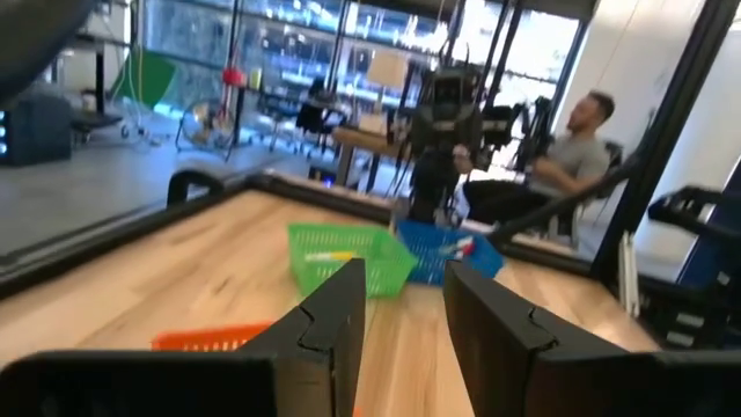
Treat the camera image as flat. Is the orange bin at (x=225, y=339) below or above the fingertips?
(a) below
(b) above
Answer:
a
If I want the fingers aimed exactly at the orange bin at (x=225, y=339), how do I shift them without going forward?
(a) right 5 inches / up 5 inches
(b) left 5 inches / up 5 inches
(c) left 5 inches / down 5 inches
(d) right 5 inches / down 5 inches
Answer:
c
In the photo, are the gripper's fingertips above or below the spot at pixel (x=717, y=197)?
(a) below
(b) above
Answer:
a
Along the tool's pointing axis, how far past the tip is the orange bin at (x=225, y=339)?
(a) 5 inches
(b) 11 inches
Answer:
a
